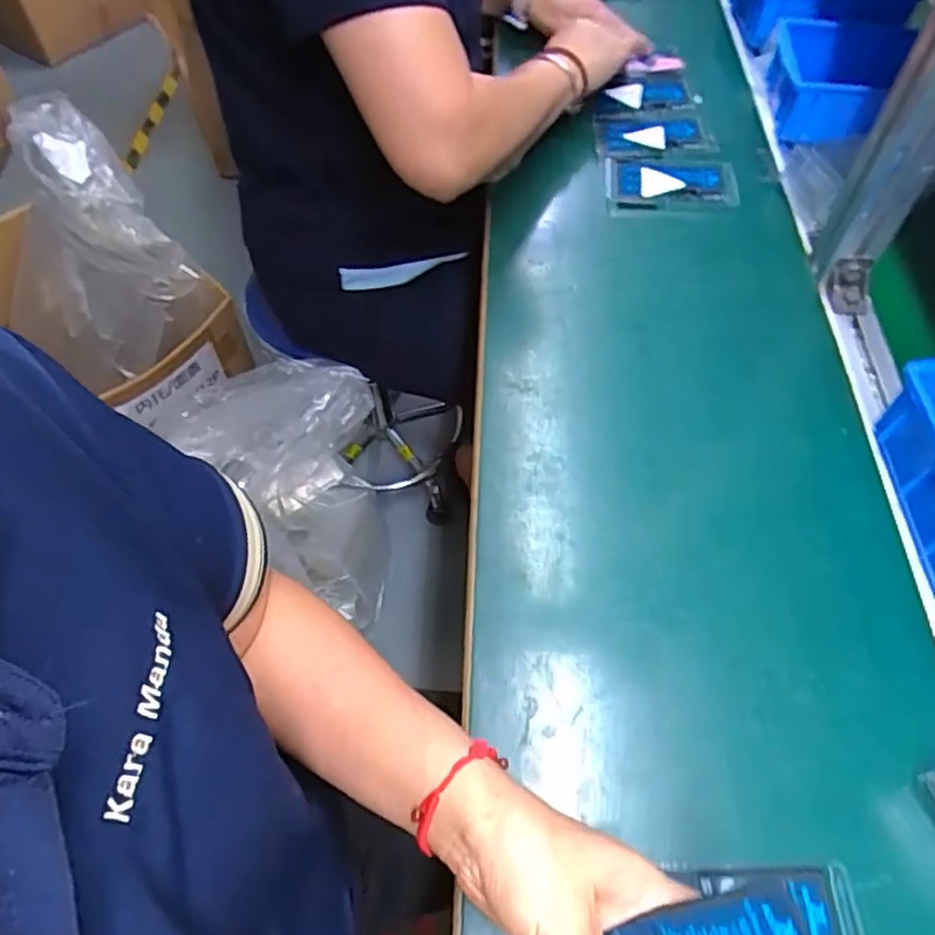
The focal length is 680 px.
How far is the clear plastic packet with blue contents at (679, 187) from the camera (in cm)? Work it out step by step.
Opposite edges: (605, 184), (736, 184)
Real size: about 13.2 cm
Apparent size = 736 - 605 = 131 px
Depth = focal length * real size / apparent size = 680 * 13.2 / 131 = 68.5 cm
